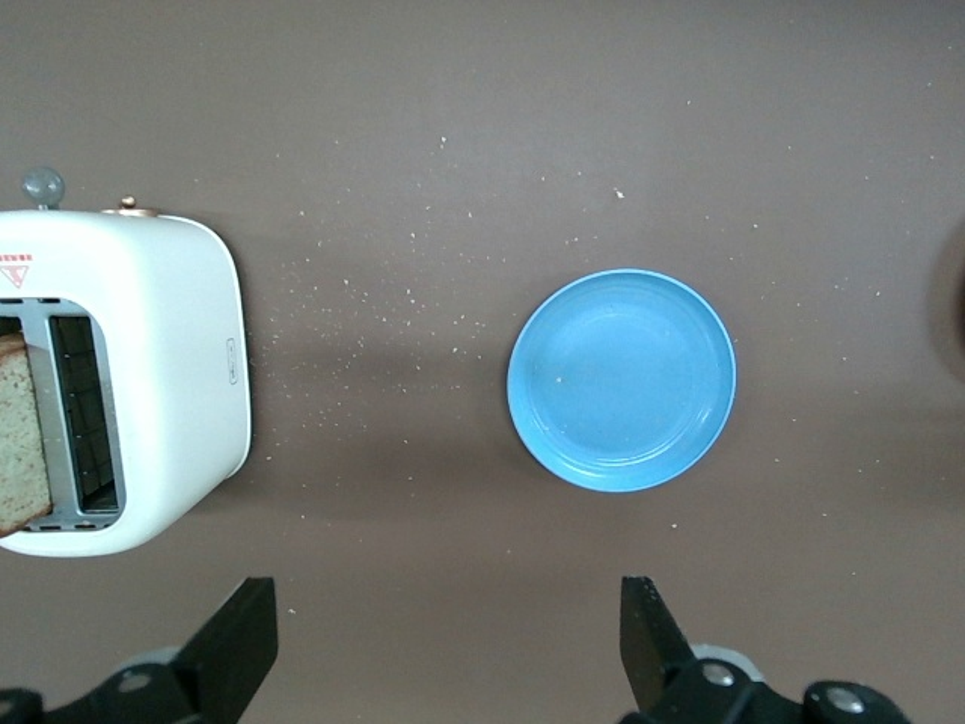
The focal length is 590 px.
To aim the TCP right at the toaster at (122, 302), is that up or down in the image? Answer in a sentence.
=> To point straight at the toaster at (122, 302), the robot's hand shifts in its camera picture up.
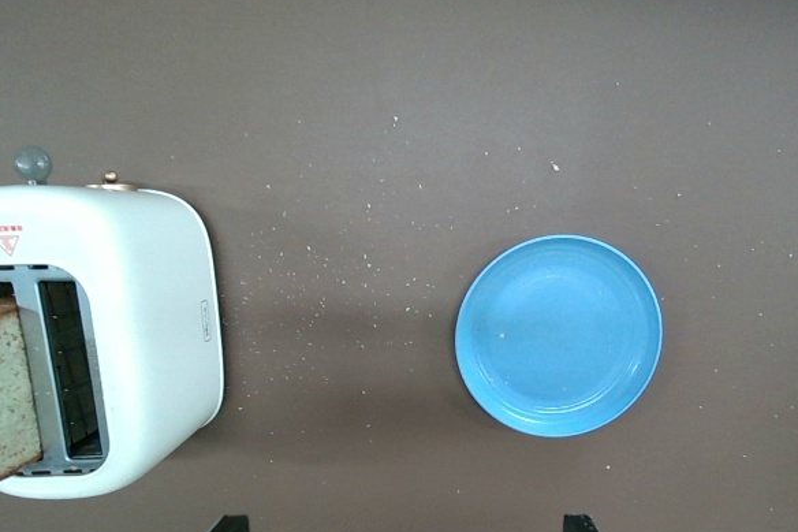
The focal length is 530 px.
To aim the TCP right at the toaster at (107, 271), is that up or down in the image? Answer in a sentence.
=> To point straight at the toaster at (107, 271), the robot's hand shifts in its camera picture up.
